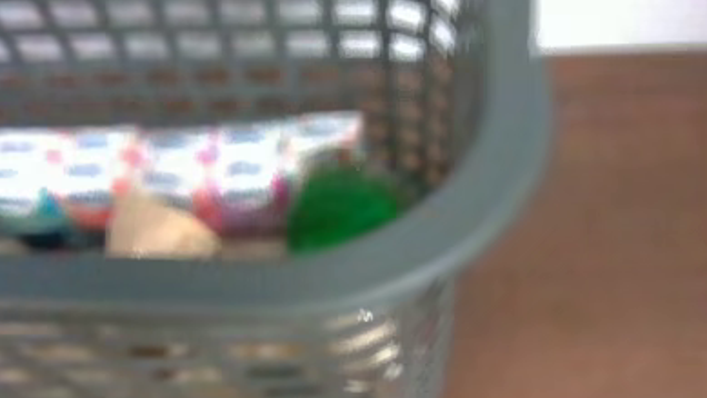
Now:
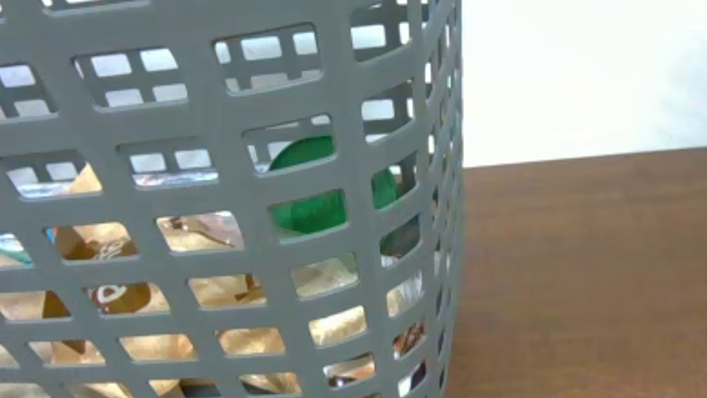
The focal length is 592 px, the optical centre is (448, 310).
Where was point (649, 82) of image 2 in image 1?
out of view
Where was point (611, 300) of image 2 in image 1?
[566, 253]
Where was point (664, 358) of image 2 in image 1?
[603, 319]
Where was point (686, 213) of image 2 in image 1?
[641, 145]
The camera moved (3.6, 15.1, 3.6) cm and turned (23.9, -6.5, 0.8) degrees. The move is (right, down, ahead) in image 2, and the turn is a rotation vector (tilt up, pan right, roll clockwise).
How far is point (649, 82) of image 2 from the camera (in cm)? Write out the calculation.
In image 1: out of view, so can't triangulate
Depth by eye ~ 55.6 cm
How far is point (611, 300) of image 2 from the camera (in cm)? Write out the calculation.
In image 1: (566, 253)
Lens distortion: small
Corrected for the turn = (566, 253) rotated by (-23.9, 6.5, -0.8) degrees = (647, 507)
Parallax in y = 507 - 300 = 207 px
Pixels from centre = 507 - 310 = 197 px
Depth = (focal length * move down - pixels from centre * move ahead) / parallax = (592 * 15.1 - 197 * 3.6) / 207 = (8939.2 - 709.2) / 207 = 8230 / 207 = 39.8 cm
